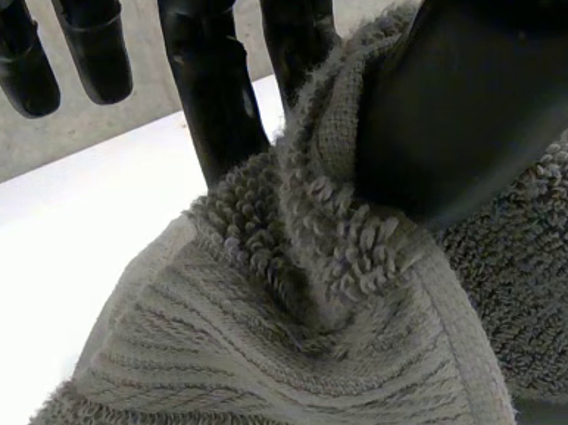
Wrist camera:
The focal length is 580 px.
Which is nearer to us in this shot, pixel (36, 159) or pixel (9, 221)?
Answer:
Pixel (9, 221)
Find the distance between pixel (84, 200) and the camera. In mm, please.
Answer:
547 millimeters
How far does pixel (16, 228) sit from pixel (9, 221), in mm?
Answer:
27 millimeters
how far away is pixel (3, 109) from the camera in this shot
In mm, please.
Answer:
626 millimeters
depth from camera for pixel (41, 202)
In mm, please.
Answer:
566 millimeters
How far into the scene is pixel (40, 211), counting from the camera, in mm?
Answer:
548 millimeters
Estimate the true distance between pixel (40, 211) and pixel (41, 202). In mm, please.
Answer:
20 millimeters
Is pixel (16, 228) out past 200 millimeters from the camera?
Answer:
Yes
